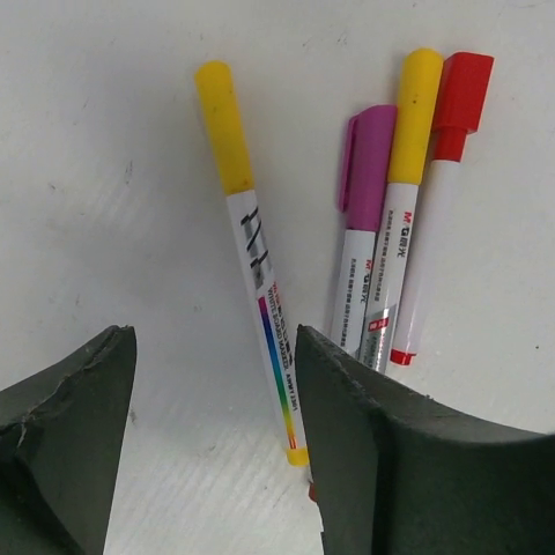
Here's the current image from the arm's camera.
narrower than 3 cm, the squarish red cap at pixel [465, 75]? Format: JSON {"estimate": true}
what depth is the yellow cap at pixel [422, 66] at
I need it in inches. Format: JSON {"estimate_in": 5.6}
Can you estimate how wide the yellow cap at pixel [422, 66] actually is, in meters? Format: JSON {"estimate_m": 0.011}
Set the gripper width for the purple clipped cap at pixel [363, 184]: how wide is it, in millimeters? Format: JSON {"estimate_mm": 14}
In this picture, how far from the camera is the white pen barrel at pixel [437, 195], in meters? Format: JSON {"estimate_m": 0.151}
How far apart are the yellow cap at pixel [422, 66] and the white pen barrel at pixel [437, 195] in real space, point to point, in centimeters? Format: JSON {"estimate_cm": 4.1}
